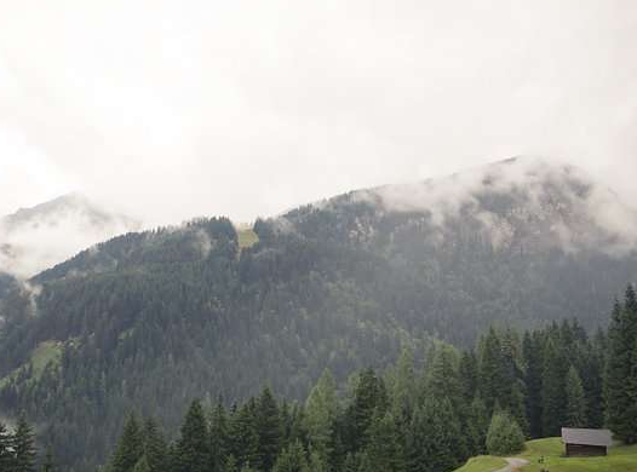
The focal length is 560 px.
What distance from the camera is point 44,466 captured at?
68.4 metres

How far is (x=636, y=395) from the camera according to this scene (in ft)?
270

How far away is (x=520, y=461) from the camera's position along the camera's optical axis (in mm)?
73891

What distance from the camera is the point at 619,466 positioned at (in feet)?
180

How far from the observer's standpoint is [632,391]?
8278cm

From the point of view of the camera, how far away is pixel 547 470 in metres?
58.6

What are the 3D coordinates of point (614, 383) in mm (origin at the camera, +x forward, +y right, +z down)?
(85621, 40879, 20238)

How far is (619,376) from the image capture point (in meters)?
85.8

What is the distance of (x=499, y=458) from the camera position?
78998mm

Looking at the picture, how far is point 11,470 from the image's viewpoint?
55783 mm
